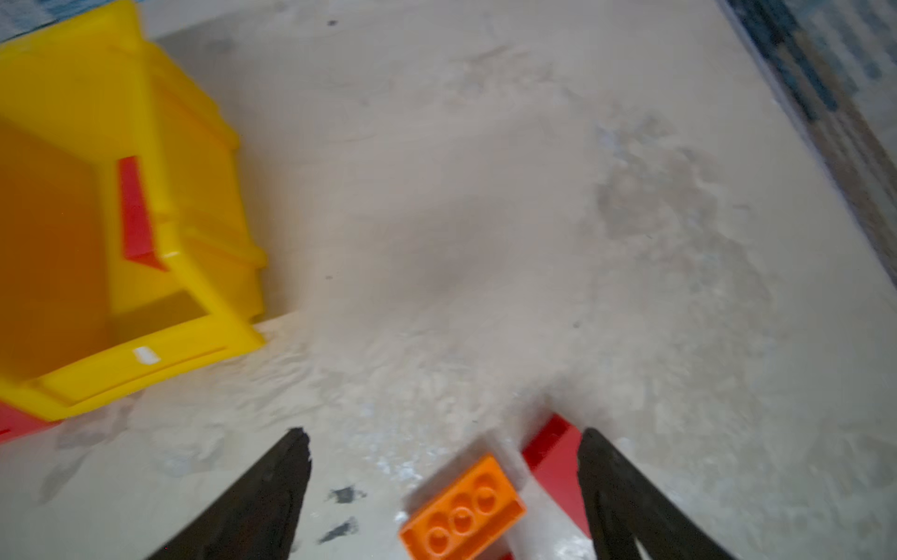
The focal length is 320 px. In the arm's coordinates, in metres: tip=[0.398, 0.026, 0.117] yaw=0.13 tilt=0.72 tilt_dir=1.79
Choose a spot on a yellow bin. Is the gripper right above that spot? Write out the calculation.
Yellow bin: pixel (107, 325)
Where the gripper would land: (453, 408)
Error right in the image ≈ -0.222 m
Error up in the image ≈ 0.049 m
Image right, in the arm's axes = (cos(yaw), sin(yaw)) = (cos(0.13), sin(0.13)) = (0.992, 0.130)
Image up, in the arm's axes = (-sin(yaw), cos(yaw)) = (-0.130, 0.992)
Move = error right × image right + error up × image up = -0.222 × (0.992, 0.130) + 0.049 × (-0.130, 0.992) = (-0.227, 0.020) m
Target = tip + move = (0.398, 0.026) + (-0.227, 0.020) = (0.171, 0.046) m
Length of the move = √((-0.227)² + 0.020²) = 0.228 m
Lined up (within 0.02 m)? 0.228 ≥ 0.02, so no
